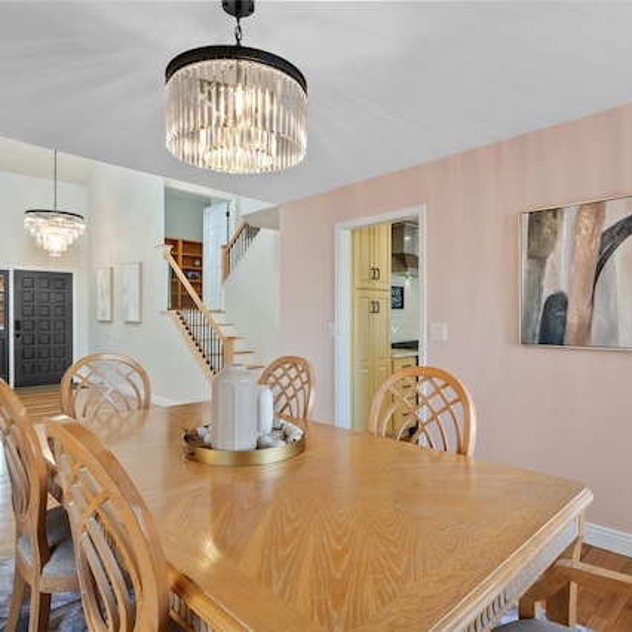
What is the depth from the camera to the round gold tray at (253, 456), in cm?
142.3
